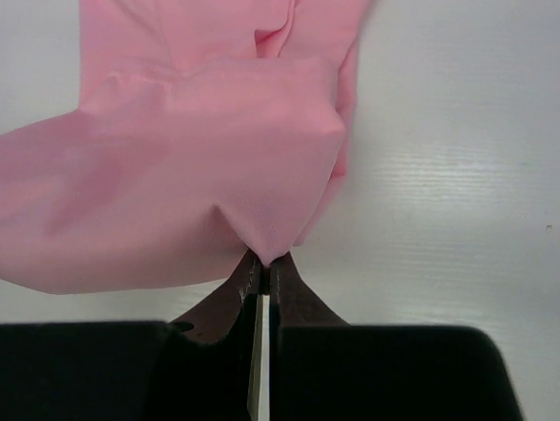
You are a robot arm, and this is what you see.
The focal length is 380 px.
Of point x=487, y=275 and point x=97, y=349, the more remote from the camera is point x=487, y=275.
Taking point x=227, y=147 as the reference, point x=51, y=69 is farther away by 8.2cm.
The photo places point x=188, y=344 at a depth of 4.1cm.
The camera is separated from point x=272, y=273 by 11.3cm.
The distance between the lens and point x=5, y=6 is 30.8cm.
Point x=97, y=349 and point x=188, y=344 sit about 1.0cm from each other.
